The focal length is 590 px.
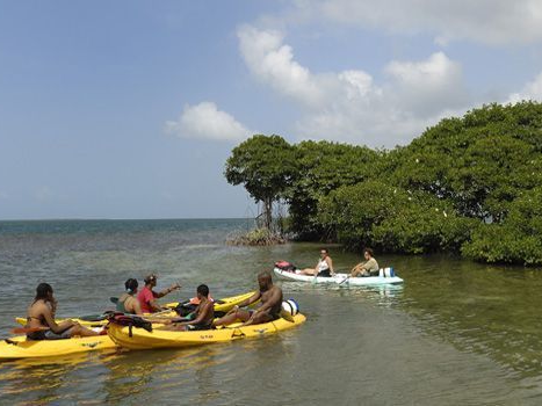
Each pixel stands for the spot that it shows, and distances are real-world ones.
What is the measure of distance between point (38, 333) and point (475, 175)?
911 inches

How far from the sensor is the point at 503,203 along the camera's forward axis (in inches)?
1088

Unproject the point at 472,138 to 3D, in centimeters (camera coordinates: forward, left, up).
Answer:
(3108, -1079, 344)

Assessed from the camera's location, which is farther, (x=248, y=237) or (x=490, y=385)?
(x=248, y=237)

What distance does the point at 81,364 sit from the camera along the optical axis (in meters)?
10.8

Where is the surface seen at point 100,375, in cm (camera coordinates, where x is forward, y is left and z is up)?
(1010, 289, -292)

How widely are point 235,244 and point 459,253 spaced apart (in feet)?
62.1

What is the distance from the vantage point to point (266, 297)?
13.6 meters

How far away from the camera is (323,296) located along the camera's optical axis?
60.6ft

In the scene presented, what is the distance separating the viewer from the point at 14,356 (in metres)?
10.9

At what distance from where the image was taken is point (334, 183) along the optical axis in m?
41.3

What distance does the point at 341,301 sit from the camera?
1753cm

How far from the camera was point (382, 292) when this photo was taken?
18.8 metres

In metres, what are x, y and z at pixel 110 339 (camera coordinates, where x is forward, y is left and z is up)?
(11.61, 3.12, -2.66)

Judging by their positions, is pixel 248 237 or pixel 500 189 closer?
pixel 500 189

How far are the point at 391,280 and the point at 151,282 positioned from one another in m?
9.28

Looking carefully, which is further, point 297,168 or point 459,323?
point 297,168

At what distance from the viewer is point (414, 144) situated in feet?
114

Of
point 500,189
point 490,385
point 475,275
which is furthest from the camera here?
point 500,189

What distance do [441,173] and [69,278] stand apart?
1913 cm

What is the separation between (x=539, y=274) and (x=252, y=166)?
2466cm

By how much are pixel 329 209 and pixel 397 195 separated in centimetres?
497

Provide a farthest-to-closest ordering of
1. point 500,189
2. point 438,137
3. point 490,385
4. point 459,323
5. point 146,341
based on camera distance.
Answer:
point 438,137 → point 500,189 → point 459,323 → point 146,341 → point 490,385
